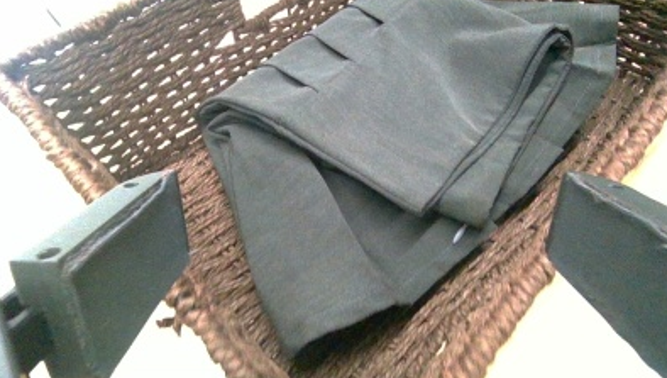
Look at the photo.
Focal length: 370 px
Input: For this image, determine the depth of the woven basket wall at (112, 87). (in mm)
Output: 242
Input: depth from camera for pixel (68, 241)
(in mm)
Output: 62
Input: Tell me the distance between the woven basket wall at (112, 87) and the cloth at (391, 155). (in mm)
Output: 187
Input: how far pixel (566, 104) from pixel (413, 324)
(in mm)
Output: 195
Input: How far does the camera sit from the cloth at (391, 155) in mm?
Output: 239
Input: Say the depth of pixel (219, 275). (in mm)
Output: 246
Input: Measure how far pixel (219, 275) and pixel (68, 241) are from each other. (in mm)
Output: 193
